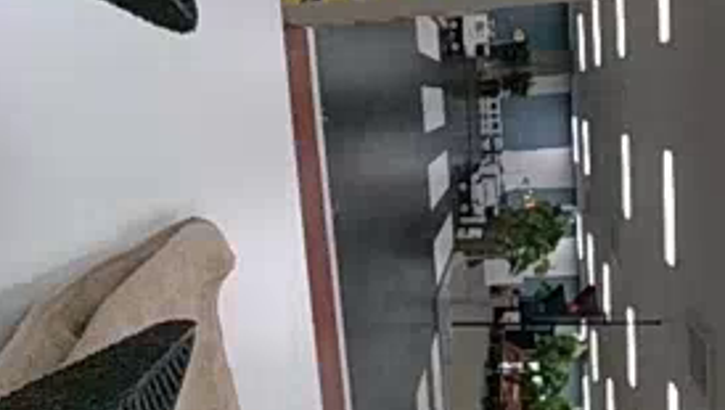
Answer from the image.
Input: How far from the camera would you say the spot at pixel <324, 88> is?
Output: 128.5 inches
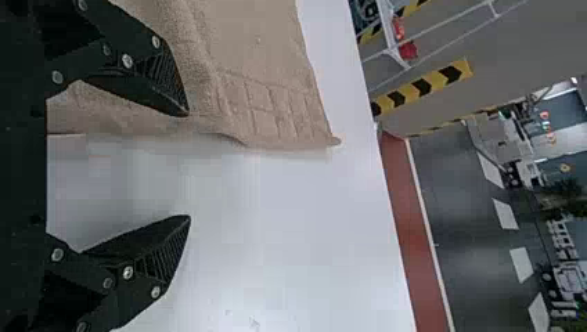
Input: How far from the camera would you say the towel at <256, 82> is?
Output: 11.4 inches
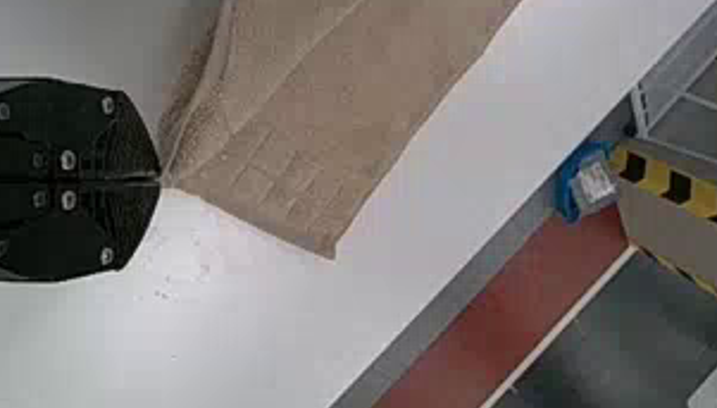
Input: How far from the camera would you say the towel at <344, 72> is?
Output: 14.6 inches
